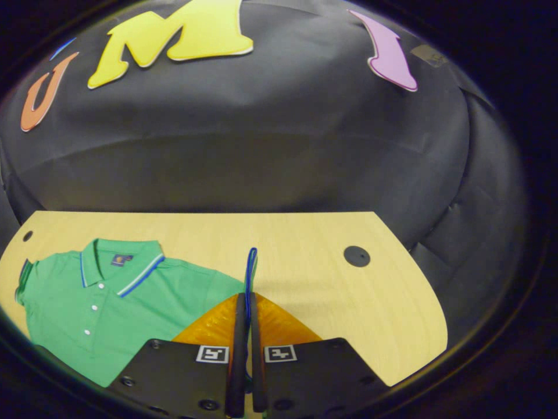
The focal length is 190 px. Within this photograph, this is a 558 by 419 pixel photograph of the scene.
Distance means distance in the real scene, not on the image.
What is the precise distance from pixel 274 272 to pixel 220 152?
0.243 m

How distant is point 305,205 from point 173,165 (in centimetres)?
29.1

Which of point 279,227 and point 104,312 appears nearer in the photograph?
point 104,312

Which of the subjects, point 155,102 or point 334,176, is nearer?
point 155,102

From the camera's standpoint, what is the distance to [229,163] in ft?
1.045

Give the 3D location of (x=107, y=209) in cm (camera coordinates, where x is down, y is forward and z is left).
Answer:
(-0.3, 31.5, 41.6)

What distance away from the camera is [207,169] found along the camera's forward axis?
0.318 metres

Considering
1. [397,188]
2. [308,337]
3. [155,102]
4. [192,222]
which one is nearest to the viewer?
[308,337]

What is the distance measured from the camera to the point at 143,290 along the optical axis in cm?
18.7

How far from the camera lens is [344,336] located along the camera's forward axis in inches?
6.98

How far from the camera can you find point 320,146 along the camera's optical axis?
0.327 m

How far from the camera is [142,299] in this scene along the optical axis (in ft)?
0.564

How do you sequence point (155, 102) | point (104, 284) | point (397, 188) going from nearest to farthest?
point (104, 284), point (155, 102), point (397, 188)

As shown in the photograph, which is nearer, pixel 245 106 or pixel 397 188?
pixel 245 106

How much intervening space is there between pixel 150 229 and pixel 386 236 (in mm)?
509

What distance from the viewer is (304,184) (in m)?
0.378

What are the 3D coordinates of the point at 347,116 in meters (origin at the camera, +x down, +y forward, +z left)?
(-0.192, 0.291, -0.135)

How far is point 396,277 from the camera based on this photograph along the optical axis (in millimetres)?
273

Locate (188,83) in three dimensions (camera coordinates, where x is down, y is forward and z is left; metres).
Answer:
(-0.238, 0.211, 0.132)

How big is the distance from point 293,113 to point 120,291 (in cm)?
41.7

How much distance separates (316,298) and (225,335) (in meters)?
0.195

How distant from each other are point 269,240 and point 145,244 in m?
0.224

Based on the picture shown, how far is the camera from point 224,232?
33.0 cm
